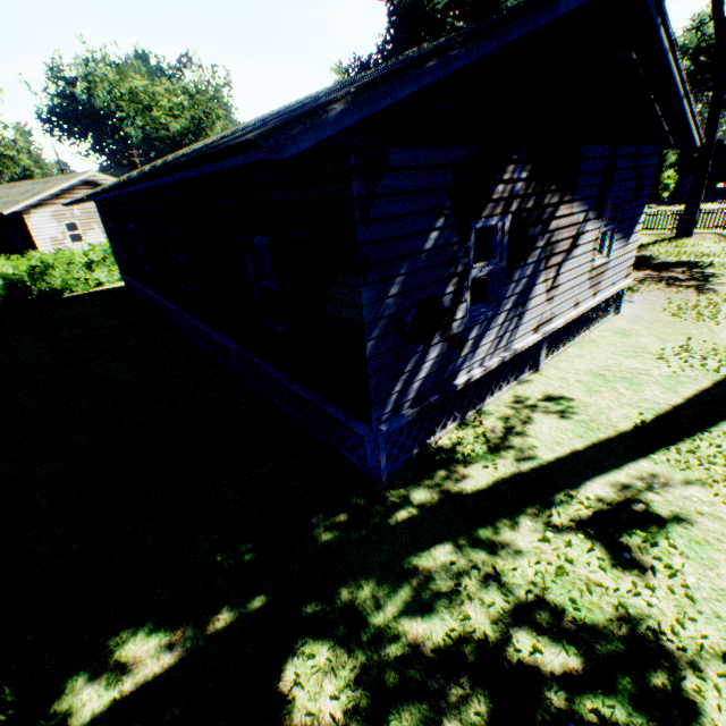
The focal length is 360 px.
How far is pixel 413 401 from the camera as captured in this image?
5.50 m

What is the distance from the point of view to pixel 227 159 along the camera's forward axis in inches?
118

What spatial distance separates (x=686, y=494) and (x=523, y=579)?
2.86m

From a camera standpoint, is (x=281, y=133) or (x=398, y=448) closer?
(x=281, y=133)

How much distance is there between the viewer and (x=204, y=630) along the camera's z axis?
3896 millimetres

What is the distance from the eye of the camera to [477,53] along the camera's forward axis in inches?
143

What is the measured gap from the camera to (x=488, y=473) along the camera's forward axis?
221 inches

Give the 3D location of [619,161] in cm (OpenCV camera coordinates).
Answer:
(560, -439, 791)

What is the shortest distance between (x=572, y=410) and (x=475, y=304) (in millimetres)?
4001

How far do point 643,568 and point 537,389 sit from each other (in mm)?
4038

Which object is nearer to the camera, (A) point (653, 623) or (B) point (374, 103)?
(B) point (374, 103)

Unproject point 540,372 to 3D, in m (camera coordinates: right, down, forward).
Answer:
(4.06, 0.22, 8.30)

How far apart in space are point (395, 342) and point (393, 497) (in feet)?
7.58

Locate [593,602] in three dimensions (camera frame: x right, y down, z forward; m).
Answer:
(2.42, 2.52, 3.81)

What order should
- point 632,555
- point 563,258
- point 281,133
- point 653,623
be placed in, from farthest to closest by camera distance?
point 563,258 → point 632,555 → point 653,623 → point 281,133

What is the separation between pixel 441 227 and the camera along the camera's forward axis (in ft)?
15.7

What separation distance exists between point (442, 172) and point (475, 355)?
3021 mm

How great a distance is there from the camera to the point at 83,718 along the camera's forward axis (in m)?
3.30

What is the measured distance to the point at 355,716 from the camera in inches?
125

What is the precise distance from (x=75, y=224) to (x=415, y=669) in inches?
1791

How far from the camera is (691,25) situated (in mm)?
45469

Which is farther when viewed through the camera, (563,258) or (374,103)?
(563,258)

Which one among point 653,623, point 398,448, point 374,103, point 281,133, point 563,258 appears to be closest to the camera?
point 281,133
